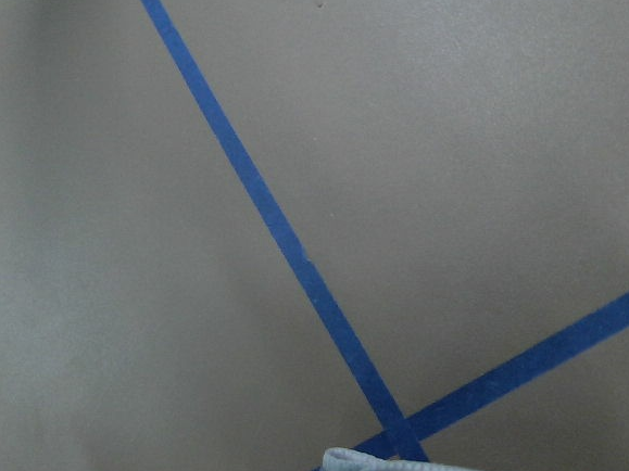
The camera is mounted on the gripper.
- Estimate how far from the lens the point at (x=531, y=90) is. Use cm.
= 20.5
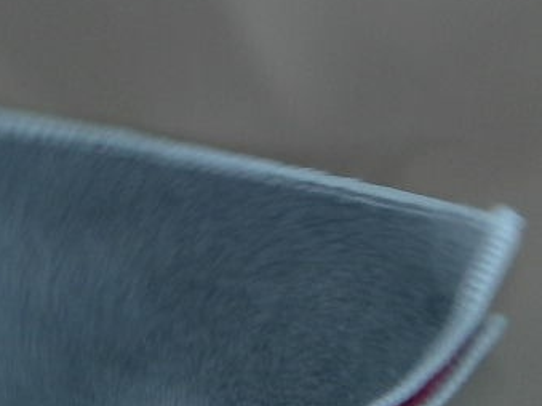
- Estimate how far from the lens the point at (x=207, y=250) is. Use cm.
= 23.5
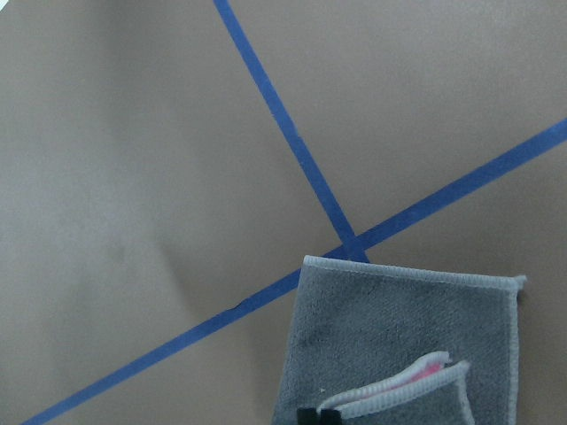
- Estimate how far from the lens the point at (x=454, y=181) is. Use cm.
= 23.6
